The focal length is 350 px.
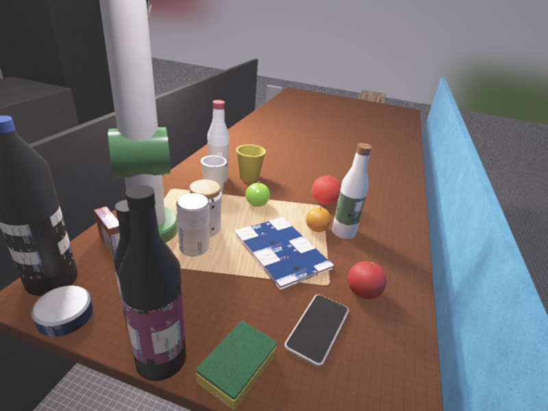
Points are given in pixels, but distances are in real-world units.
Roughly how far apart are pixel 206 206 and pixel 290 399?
0.38 m

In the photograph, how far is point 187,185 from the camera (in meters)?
1.01

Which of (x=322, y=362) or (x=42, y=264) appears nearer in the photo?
(x=322, y=362)

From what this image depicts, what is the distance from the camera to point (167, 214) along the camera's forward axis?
2.683 feet

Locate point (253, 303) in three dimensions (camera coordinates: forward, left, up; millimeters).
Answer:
(664, 38, -184)

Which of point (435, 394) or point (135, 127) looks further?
point (135, 127)

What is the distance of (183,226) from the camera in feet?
2.34

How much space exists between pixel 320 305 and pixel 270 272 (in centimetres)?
12.2

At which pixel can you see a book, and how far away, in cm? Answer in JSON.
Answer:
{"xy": [283, 252], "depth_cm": 77.8}

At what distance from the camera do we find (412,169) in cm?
125.1

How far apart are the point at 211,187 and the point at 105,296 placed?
298mm

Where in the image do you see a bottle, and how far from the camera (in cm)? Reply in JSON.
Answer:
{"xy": [353, 195], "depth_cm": 80.0}

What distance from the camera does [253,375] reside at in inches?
20.05

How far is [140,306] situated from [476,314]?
0.56m

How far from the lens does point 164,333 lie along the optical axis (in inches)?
18.58

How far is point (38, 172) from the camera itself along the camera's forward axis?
53.9cm

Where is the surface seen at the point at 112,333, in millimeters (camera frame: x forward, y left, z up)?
(581, 265, -211)

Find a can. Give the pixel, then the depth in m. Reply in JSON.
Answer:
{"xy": [62, 311], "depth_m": 0.568}

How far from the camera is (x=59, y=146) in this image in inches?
36.39

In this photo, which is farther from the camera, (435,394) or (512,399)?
(435,394)
